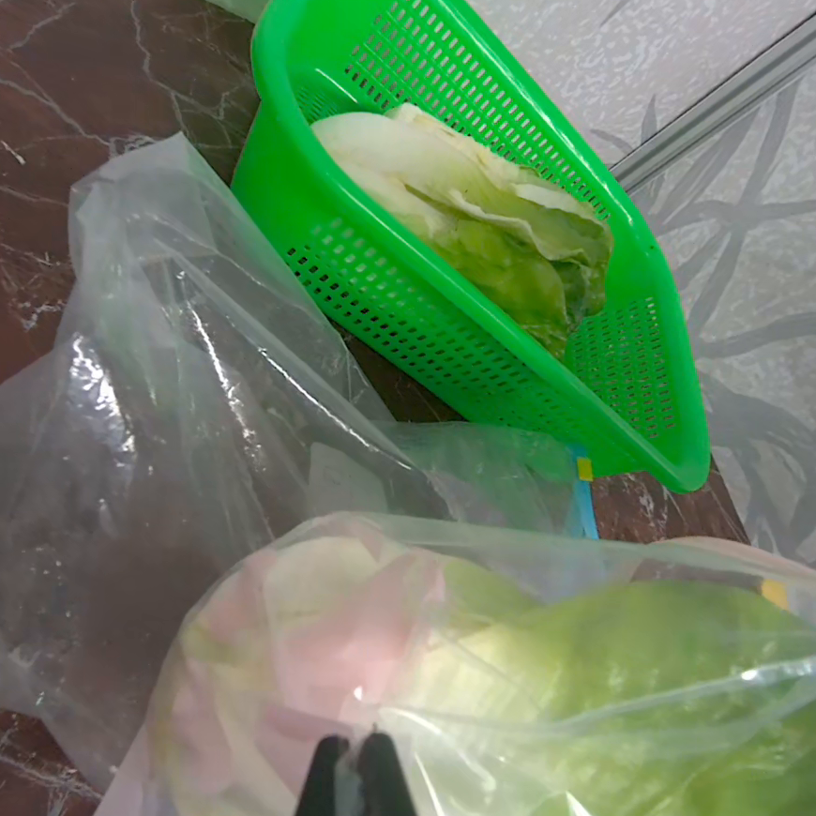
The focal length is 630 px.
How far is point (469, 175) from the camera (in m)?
0.338
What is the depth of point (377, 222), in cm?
27.4
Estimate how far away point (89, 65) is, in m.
0.330
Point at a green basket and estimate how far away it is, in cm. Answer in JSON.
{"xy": [370, 36], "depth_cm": 45.1}
